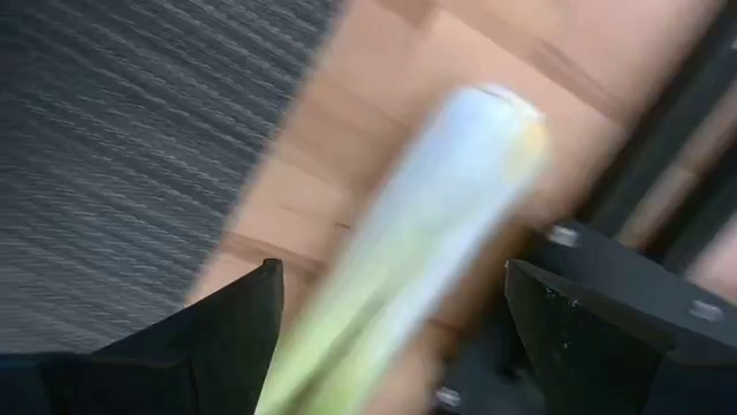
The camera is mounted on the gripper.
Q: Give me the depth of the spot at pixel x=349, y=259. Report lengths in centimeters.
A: 17.8cm
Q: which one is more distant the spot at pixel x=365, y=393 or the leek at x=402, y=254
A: the spot at pixel x=365, y=393
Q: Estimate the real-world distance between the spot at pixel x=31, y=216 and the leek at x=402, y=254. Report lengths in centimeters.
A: 17.1cm
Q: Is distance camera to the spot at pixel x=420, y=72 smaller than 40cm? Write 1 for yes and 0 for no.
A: 1
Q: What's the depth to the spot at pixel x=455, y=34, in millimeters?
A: 167mm
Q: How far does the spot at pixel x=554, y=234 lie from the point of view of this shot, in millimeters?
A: 189mm
